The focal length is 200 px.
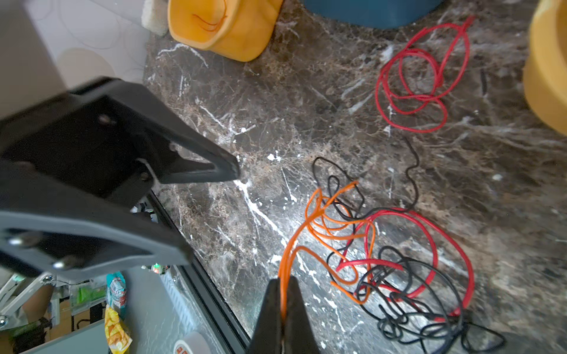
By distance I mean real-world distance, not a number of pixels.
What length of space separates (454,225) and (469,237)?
0.01 metres

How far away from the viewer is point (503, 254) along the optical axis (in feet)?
0.41

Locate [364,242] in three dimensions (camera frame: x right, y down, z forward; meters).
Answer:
(0.071, 0.056, 0.175)

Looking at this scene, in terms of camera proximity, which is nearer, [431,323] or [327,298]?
[431,323]

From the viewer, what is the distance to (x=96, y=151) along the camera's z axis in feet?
0.38

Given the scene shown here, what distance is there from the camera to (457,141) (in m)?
0.14

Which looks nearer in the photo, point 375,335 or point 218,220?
point 375,335

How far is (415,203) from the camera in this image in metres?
0.15

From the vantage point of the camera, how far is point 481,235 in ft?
0.43

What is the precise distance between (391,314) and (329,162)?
131mm

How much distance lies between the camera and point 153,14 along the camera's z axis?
1.313 feet

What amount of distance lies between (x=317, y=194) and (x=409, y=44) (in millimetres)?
140

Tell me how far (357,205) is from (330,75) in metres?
0.12

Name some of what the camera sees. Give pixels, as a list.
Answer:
- orange cable [309,220]

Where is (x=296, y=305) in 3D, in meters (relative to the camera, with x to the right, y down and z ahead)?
(0.005, 0.045, 0.074)

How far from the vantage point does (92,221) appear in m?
0.07

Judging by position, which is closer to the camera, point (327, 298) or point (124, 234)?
point (124, 234)

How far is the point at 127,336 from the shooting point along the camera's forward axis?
51.3cm
